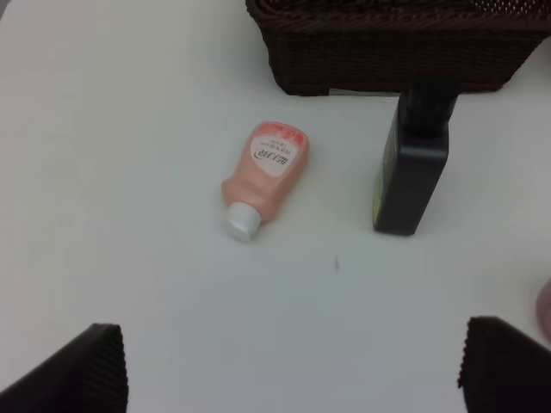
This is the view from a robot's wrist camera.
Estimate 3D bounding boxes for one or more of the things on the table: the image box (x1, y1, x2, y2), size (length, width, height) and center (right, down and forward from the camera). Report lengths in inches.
1. black bottle: [373, 77, 458, 236]; [1.9, 1.3, 5.6]; [3.8, -1.2, 15.2] in
2. pink plastic bottle: [222, 122, 309, 242]; [4.4, 2.0, 1.2]; [-0.5, -0.7, 17.4] in

